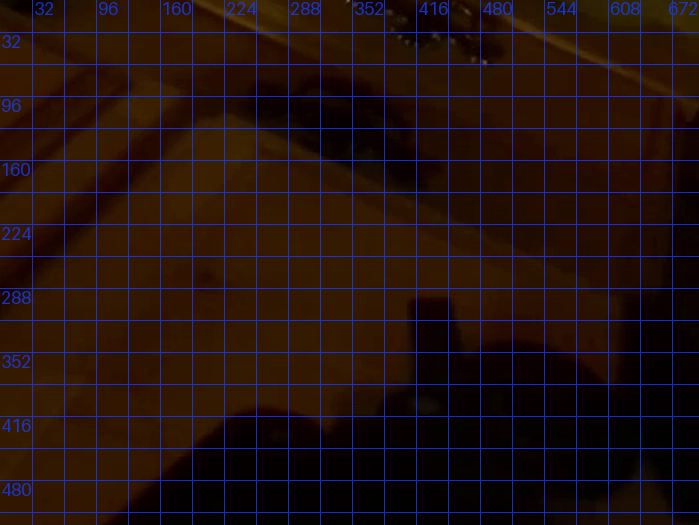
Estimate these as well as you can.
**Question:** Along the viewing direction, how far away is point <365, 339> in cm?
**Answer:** The depth is 19 cm.

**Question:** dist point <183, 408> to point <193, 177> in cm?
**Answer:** Approximately 6 cm.

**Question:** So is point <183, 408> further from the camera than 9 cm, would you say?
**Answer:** yes

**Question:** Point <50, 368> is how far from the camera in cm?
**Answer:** About 17 cm.

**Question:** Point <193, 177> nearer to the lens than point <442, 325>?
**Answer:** no

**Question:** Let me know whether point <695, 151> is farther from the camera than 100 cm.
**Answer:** no

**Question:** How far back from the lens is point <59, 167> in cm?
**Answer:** The depth is 20 cm.

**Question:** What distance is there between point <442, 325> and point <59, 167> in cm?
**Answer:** Best guess: 9 cm.

